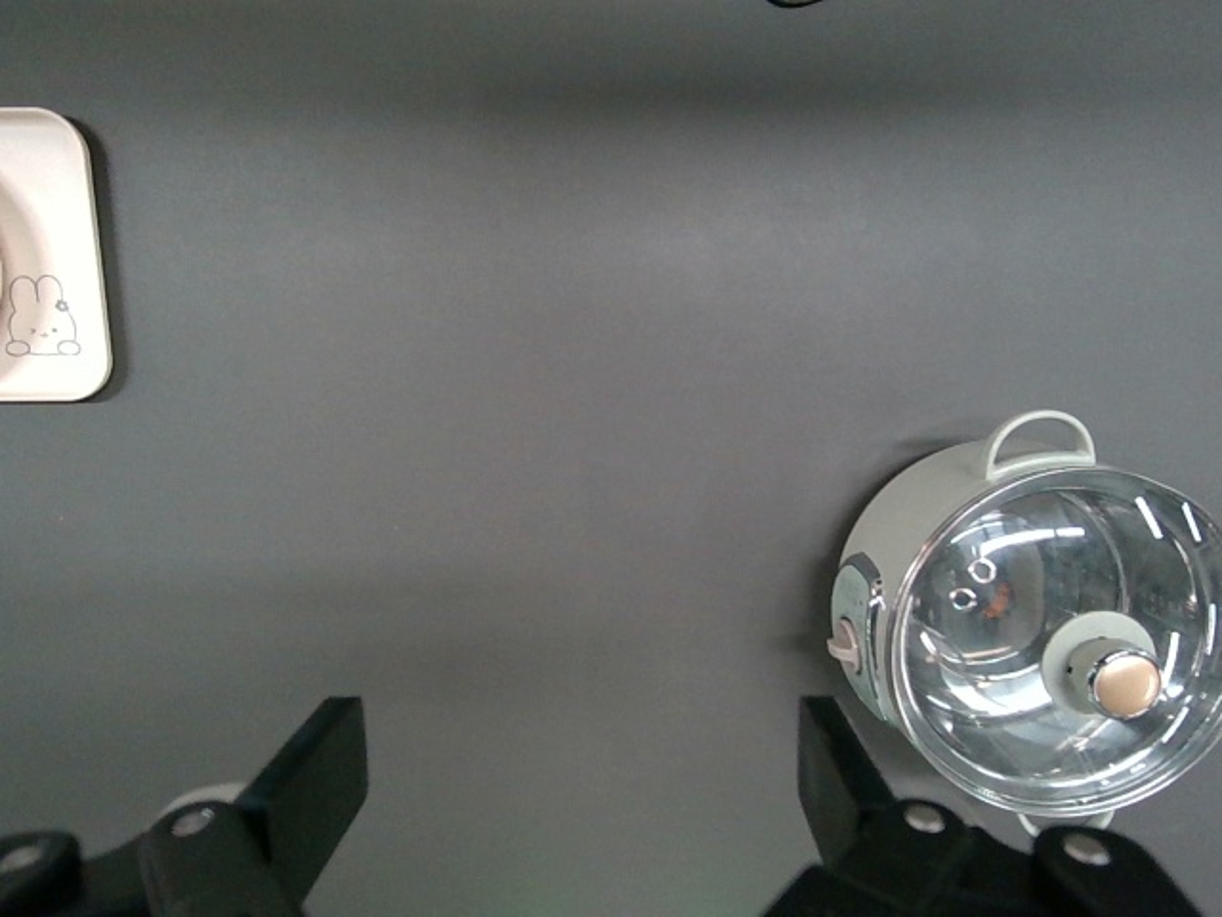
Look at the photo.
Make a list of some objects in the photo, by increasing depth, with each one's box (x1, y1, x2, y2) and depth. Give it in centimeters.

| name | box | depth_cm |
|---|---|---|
| white electric cooking pot | [829, 411, 1222, 818] | 56.3 |
| white rectangular tray | [0, 109, 111, 401] | 58.4 |

